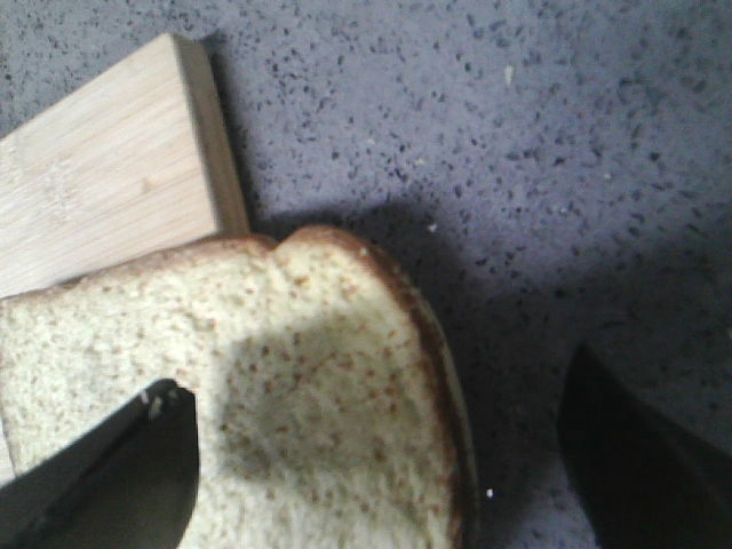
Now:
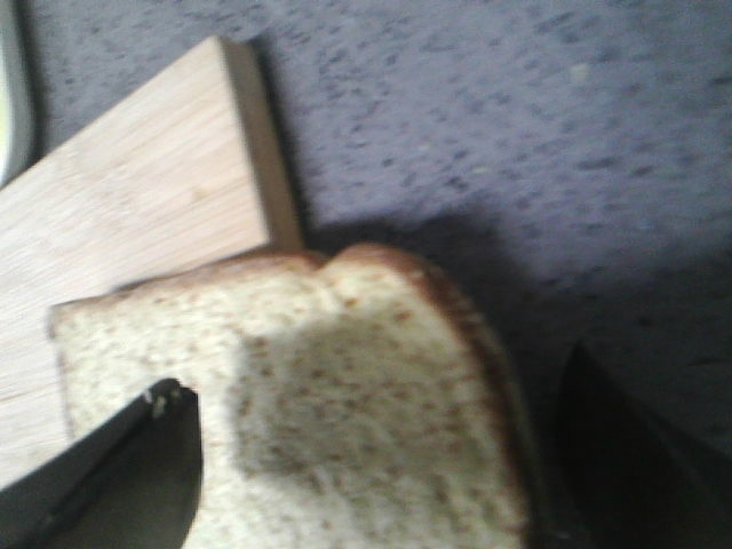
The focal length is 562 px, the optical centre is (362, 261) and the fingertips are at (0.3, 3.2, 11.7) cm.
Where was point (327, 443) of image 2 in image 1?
[274, 416]
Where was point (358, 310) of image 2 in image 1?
[308, 287]
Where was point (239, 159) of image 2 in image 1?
[190, 151]
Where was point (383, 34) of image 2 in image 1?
[333, 36]
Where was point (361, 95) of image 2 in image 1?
[312, 92]
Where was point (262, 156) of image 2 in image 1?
[213, 149]
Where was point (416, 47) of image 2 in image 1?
[365, 48]
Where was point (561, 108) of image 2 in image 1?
[492, 105]
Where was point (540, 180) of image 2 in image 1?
[473, 169]
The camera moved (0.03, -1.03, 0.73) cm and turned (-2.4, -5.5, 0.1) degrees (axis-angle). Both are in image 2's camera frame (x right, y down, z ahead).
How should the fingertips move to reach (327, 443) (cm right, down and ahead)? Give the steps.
Same point in image 1: (274, 416)
Lens distortion: small
Without the rotation = (274, 416) rotated by (2.4, 5.5, -0.1) degrees = (329, 390)
Disparity in y = 390 - 443 = -53 px
Pixels from centre = 390 - 261 = 129 px
Depth = (focal length × move down - pixels from centre × move ahead) / disparity = (562 × (-1.03) - 129 × 0.73) / (-53) = (-578.86 - 94.17) / (-53) = -673.03 / (-53) = 12.7 cm
Right of the camera = (x - centre x) × depth / focal length = (327 - 362) × 12.7 / 562 = -0.8 cm
Down from the camera = (y - centre y) × depth / focal length = (443 - 261) × 12.7 / 562 = 4.1 cm
Offset = (right, down, depth) - fingertips = (-0.8, 4.1, 12.7) - (0.3, 3.2, 11.7) = (-1.1, 0.9, 1.0) cm
Between the fingers? maybe
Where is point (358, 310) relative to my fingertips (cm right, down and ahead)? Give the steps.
Same point in image 1: (308, 287)
Lens distortion: small
Without the rotation = (308, 287) rotated by (2.4, 5.5, -0.1) degrees = (362, 263)
Disparity in y = 263 - 310 = -47 px
Pixels from centre = 263 - 261 = 2 px
Depth = (focal length × move down - pixels from centre × move ahead) / disparity = (562 × (-1.03) - 2 × 0.73) / (-47) = (-578.86 - 1.46) / (-47) = -580.32 / (-47) = 12.3 cm
Right of the camera = (x - centre x) × depth / focal length = (358 - 362) × 12.3 / 562 = -0.1 cm
Down from the camera = (y - centre y) × depth / focal length = (310 - 261) × 12.3 / 562 = 1.1 cm
Offset = (right, down, depth) - fingertips = (-0.1, 1.1, 12.3) - (0.3, 3.2, 11.7) = (-0.4, -2.1, 0.6) cm
Between the fingers? maybe
